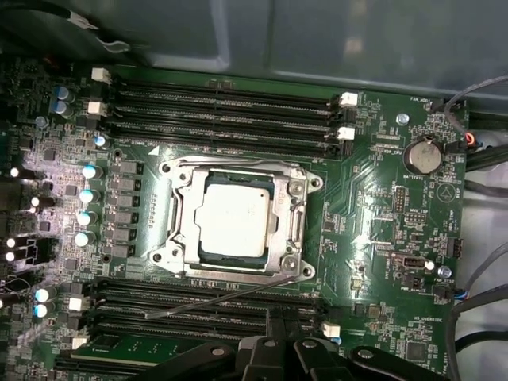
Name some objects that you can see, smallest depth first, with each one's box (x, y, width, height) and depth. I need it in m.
black cable: [445, 284, 63, 97]; 0.157 m
black cable: [444, 75, 64, 60]; 0.187 m
green motherboard: [0, 57, 465, 323]; 0.196 m
black cable: [455, 331, 53, 22]; 0.203 m
black cable: [467, 144, 41, 16]; 0.210 m
black cable: [466, 152, 42, 19]; 0.210 m
black cable: [464, 242, 44, 51]; 0.212 m
black cable: [464, 180, 44, 18]; 0.213 m

